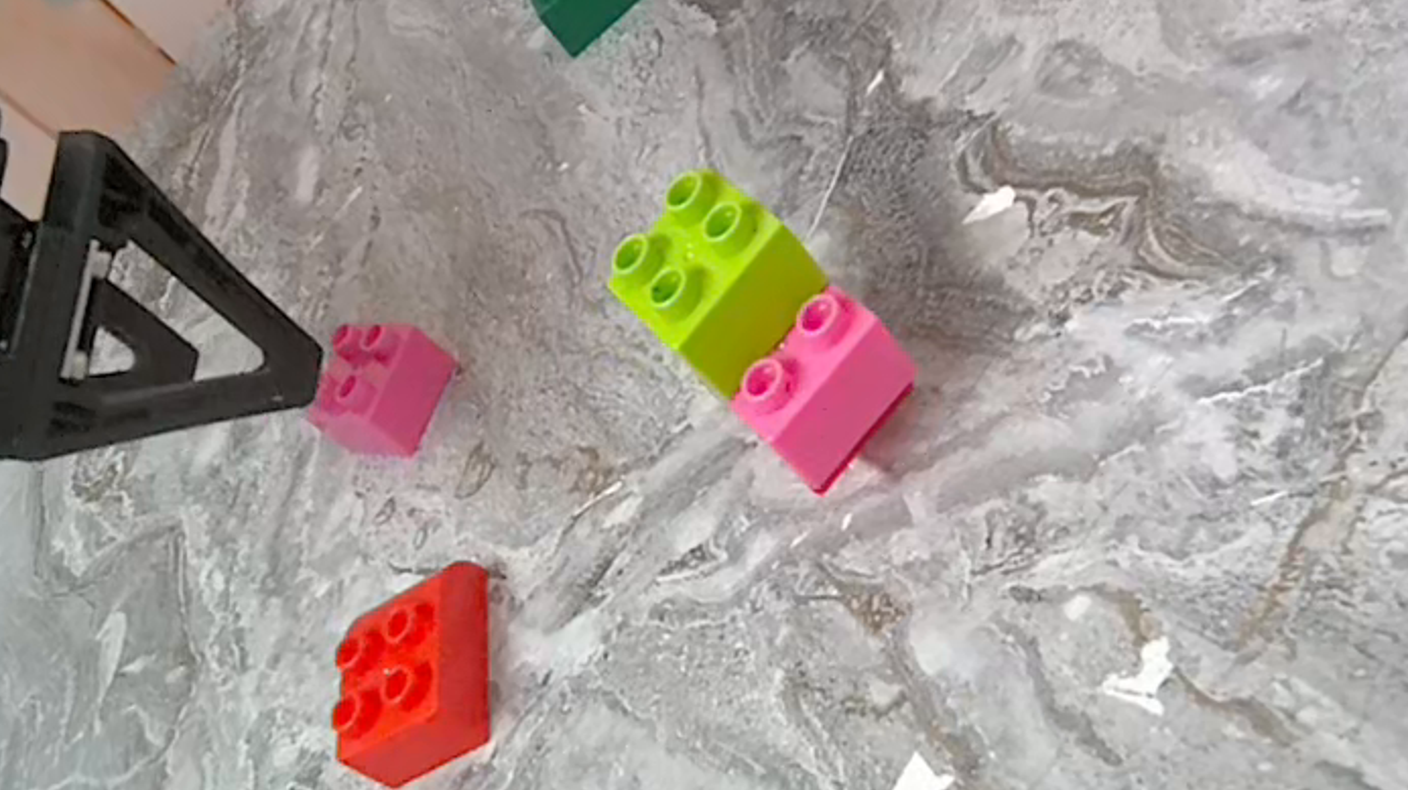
I'm curious how wide the lime green brick at pixel 712,273 is. In m, please. No need to be exact. Answer in JSON.

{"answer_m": 0.04}

From the camera, how far is the pink brick at pixel 834,374? In m, please. No need to be exact. Answer in JSON.

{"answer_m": 0.27}

Between the lime green brick at pixel 712,273 and the pink brick at pixel 834,374, what's the distance? In m, please. No need to be exact. Answer in JSON.

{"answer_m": 0.03}

the depth at the lime green brick at pixel 712,273? In m, please. No need to be exact. Answer in JSON.

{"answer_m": 0.28}

